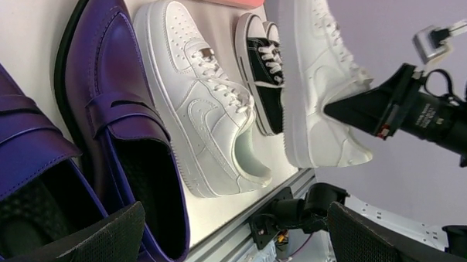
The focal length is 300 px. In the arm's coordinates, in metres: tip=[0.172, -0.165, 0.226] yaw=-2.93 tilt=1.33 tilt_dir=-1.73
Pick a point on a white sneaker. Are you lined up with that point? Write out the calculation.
White sneaker: pixel (206, 109)
Where the gripper would land, going straight down: (50, 221)
Gap right in the image ~ 0.150 m
Gap up in the image ~ 0.151 m
Image right, in the arm's axes = (cos(yaw), sin(yaw)) = (cos(-2.93), sin(-2.93)) = (-0.978, -0.210)
Image up, in the arm's axes = (-sin(yaw), cos(yaw)) = (0.210, -0.978)
Move = gap right * image right + gap up * image up = 0.150 * (-0.978, -0.210) + 0.151 * (0.210, -0.978) = (-0.115, -0.179) m
Goal = tip + move = (0.172, -0.165) + (-0.115, -0.179) = (0.057, -0.344) m
Length of the move = sqrt((-0.115)**2 + (-0.179)**2) = 0.213 m
Lined up (within 0.02 m)? 0.213 >= 0.02, so no
